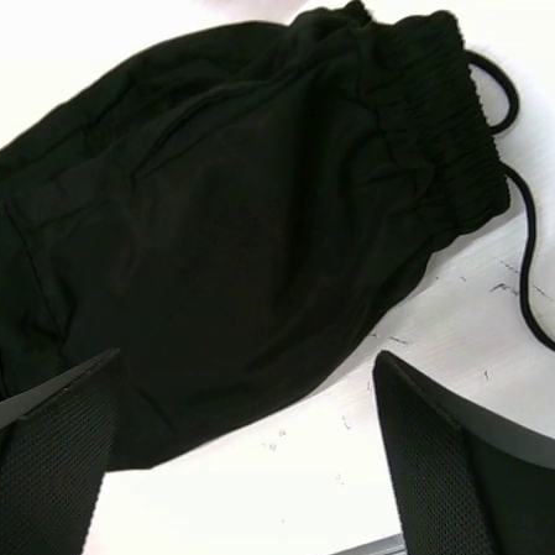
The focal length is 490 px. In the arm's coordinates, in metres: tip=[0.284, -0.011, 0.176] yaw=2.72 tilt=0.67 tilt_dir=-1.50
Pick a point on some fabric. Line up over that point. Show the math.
Fabric: pixel (216, 216)
Going straight down, the gripper lands at: (338, 270)
Offset right in the image ≈ -0.064 m
Offset up in the image ≈ 0.027 m
Image right, in the arm's axes = (cos(yaw), sin(yaw)) = (cos(2.72), sin(2.72)) = (-0.912, 0.409)
Image up, in the arm's axes = (-sin(yaw), cos(yaw)) = (-0.409, -0.912)
Move = offset right × image right + offset up × image up = -0.064 × (-0.912, 0.409) + 0.027 × (-0.409, -0.912) = (0.047, -0.051) m
Goal = tip + move = (0.284, -0.011) + (0.047, -0.051) = (0.331, -0.062) m
Length of the move = √(0.047² + (-0.051)²) = 0.069 m
Lined up already (within 0.02 m)? 0.069 ≥ 0.02, so no
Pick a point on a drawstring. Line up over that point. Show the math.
Drawstring: pixel (524, 190)
Going straight down, the gripper lands at: (338, 270)
Offset right in the image ≈ 0.088 m
Offset up in the image ≈ 0.042 m
Image right, in the arm's axes = (cos(yaw), sin(yaw)) = (cos(2.72), sin(2.72)) = (-0.912, 0.409)
Image up, in the arm's axes = (-sin(yaw), cos(yaw)) = (-0.409, -0.912)
Move = offset right × image right + offset up × image up = 0.088 × (-0.912, 0.409) + 0.042 × (-0.409, -0.912) = (-0.097, -0.002) m
Goal = tip + move = (0.284, -0.011) + (-0.097, -0.002) = (0.187, -0.013) m
Length of the move = √((-0.097)² + (-0.002)²) = 0.097 m
Lined up already (within 0.02 m)? 0.097 ≥ 0.02, so no
